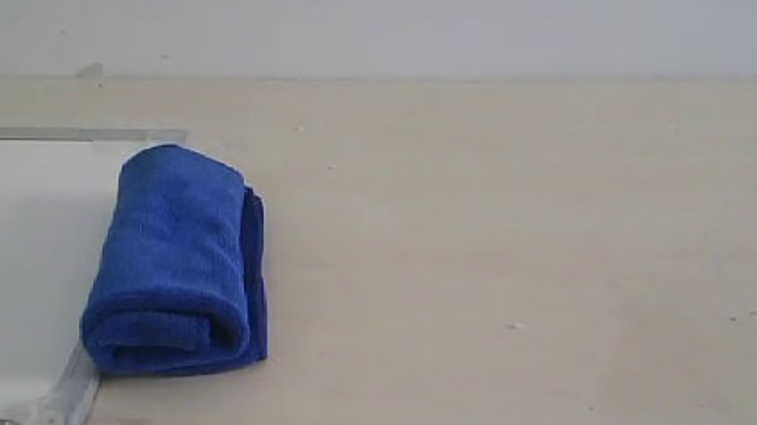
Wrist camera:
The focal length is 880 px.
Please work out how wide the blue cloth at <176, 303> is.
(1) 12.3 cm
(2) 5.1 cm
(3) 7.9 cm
3
